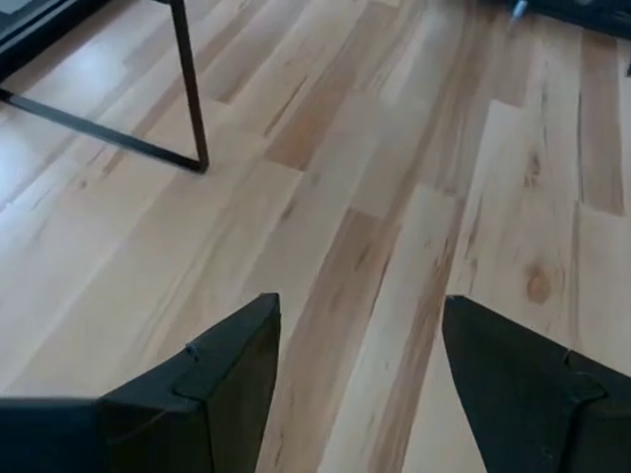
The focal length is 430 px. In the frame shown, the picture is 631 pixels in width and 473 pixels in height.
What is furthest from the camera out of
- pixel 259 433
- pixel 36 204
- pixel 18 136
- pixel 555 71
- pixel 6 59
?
pixel 555 71

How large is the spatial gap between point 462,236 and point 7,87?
0.400m

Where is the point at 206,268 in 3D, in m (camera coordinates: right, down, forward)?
(-0.074, 0.022, 0.297)

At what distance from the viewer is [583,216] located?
0.352m

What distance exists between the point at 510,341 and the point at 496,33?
522 millimetres

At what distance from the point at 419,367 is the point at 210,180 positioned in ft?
0.675

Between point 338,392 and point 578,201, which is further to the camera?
point 578,201

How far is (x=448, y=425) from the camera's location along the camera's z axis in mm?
252

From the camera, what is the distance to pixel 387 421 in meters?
0.251

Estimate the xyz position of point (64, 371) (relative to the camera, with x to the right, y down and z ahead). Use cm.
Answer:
(-14.4, 7.8, 25.2)

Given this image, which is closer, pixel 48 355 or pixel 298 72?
pixel 48 355

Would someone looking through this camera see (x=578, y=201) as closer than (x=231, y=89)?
Yes

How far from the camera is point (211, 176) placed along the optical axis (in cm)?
34.1

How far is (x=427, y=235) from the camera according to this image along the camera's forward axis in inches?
12.91

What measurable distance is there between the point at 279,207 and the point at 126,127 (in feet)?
0.491

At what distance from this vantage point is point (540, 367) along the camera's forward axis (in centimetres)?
6.7

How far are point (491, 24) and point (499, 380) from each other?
542mm

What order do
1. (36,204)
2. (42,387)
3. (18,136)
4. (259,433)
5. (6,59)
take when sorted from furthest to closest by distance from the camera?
(6,59), (18,136), (36,204), (42,387), (259,433)

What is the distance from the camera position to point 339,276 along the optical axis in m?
0.302

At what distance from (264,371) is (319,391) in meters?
0.183

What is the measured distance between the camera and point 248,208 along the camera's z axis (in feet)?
1.074

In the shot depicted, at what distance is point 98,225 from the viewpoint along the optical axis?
1.010ft

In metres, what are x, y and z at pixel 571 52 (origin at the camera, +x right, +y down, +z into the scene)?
(0.299, -0.214, 0.490)
